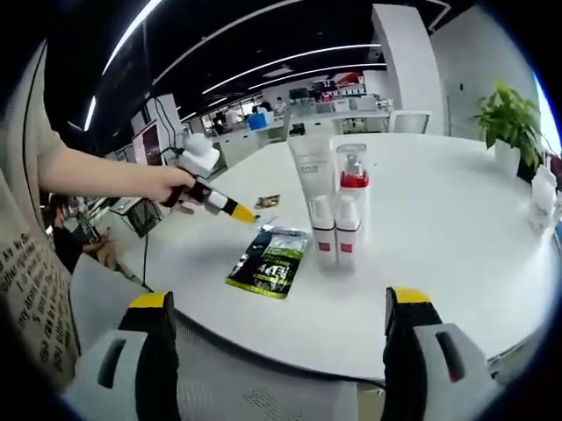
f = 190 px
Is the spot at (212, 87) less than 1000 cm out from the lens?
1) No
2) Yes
2
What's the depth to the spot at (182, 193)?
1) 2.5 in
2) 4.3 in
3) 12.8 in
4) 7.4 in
3
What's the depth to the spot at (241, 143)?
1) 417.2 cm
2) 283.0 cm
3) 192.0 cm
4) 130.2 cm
2
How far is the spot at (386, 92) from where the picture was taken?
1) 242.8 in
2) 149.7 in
2
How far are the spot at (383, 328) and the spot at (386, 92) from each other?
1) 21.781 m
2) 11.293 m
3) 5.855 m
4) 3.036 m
3
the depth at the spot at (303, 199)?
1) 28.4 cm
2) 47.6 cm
2
